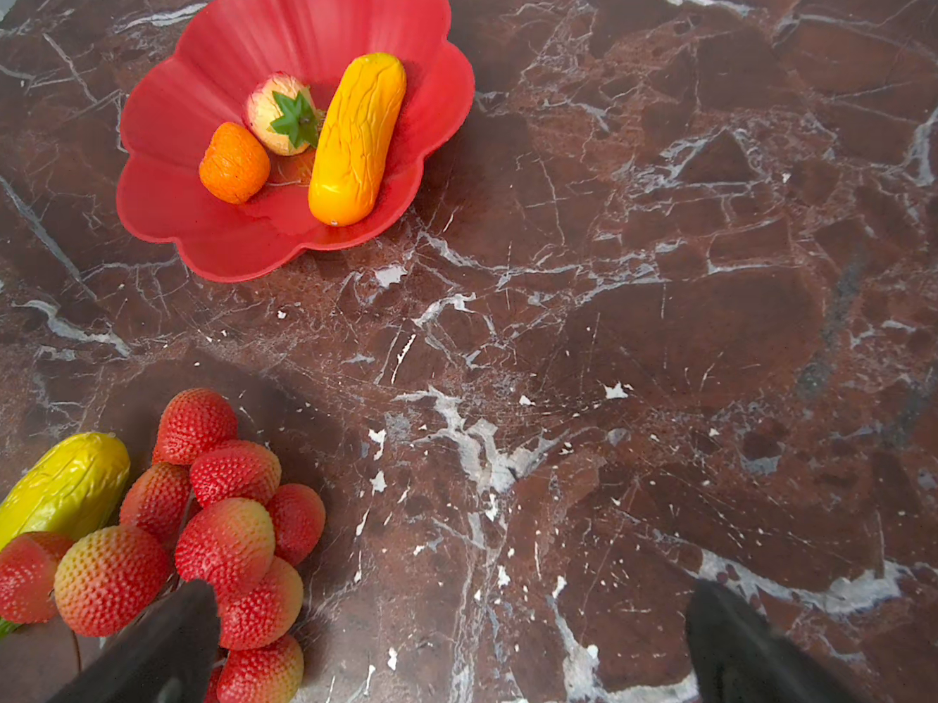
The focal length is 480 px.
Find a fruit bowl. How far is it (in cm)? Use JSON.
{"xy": [326, 15], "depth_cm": 37.7}
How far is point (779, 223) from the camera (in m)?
0.283
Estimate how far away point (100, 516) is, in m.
0.272
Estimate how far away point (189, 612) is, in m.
0.084
